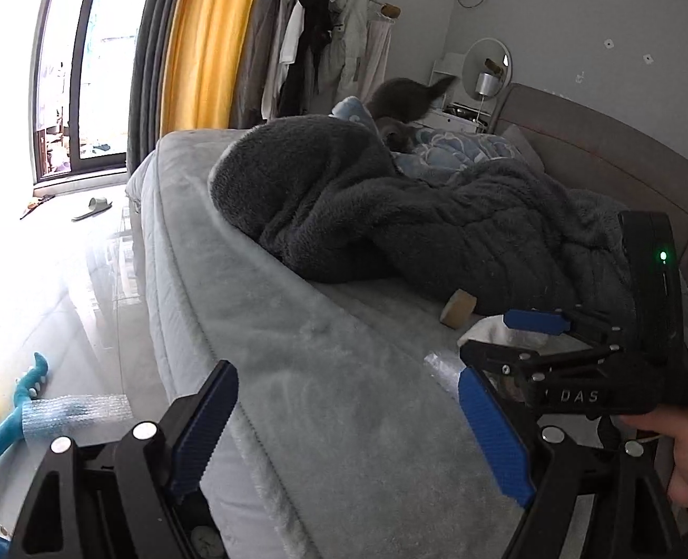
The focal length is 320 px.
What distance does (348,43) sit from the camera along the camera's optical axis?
1.567 meters

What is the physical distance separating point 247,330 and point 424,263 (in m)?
0.199

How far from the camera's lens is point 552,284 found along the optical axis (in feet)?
1.264

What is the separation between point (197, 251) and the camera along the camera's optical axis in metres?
0.384

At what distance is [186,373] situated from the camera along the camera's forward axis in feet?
0.873

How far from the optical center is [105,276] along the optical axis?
3.019 feet

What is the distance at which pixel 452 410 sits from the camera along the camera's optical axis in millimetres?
239

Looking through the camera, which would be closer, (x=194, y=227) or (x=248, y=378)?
(x=248, y=378)

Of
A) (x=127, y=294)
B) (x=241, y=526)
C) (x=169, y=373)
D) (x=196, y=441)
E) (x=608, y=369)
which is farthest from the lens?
(x=127, y=294)

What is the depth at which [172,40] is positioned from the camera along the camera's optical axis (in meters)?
1.168

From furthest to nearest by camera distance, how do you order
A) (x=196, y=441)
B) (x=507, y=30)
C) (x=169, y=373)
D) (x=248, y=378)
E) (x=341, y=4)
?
1. (x=507, y=30)
2. (x=341, y=4)
3. (x=169, y=373)
4. (x=248, y=378)
5. (x=196, y=441)

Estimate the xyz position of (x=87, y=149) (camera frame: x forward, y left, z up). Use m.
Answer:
(1.503, 1.693, 0.856)

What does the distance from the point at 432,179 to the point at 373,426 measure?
1.958 ft

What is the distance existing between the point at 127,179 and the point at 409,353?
6.207ft

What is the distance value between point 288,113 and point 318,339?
1.728 m

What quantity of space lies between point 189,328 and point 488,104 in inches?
95.77

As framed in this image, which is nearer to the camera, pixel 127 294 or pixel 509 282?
pixel 509 282

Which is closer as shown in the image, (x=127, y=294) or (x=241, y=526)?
(x=241, y=526)

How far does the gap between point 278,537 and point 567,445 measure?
6.72 inches

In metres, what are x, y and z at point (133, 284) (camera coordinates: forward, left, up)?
(0.933, 0.713, -0.016)

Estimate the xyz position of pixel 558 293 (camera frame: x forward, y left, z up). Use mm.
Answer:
(385, -302, -19)

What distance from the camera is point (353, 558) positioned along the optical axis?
0.134m

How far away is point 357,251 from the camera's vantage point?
0.355 m
